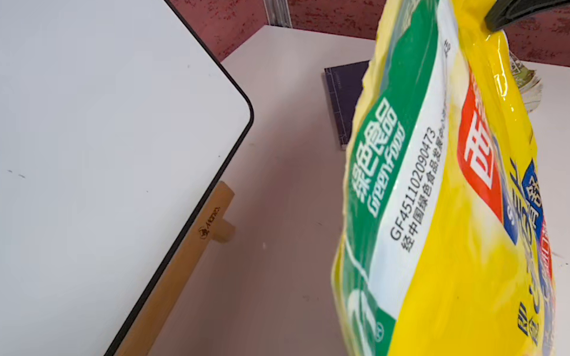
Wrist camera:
[request] Check which of the spot at pixel (x=292, y=7) and the spot at pixel (x=150, y=119) is farther from the camera.
[A] the spot at pixel (x=292, y=7) [B] the spot at pixel (x=150, y=119)
[reply] A
[request] I'm checking: the spot at pixel (x=42, y=106) further than 0.1 metres from the camera?
[A] Yes [B] No
[reply] A
[request] how far behind the spot at pixel (x=139, y=240), depth-wise, is the spot at pixel (x=223, y=252)?
[A] 0.078 metres [B] 0.043 metres
[reply] A
[request] Depth estimate for the spot at pixel (x=30, y=104), please.
[A] 0.332 metres [B] 0.532 metres [C] 0.207 metres
[reply] A
